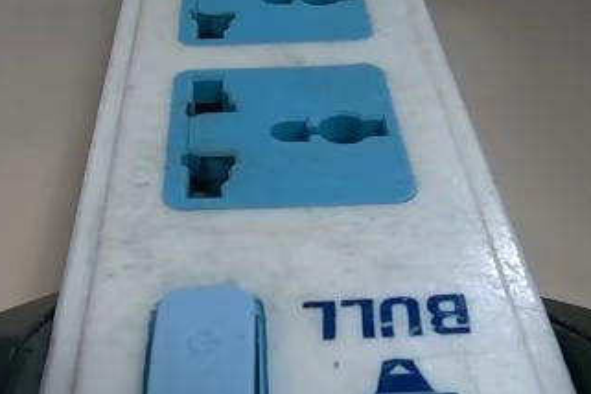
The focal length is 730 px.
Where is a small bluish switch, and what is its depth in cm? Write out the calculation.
Pixel: (205, 352)
Edges: (150, 366), (256, 366)
Size in the image = 256 - 150 = 106 px
Real size ≈ 1.0 cm
Depth = focal length · real size / size in the image = 730 · 1.0 / 106 = 6.9 cm
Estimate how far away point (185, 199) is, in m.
0.093
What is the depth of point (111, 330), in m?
0.078
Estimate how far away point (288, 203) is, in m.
0.091
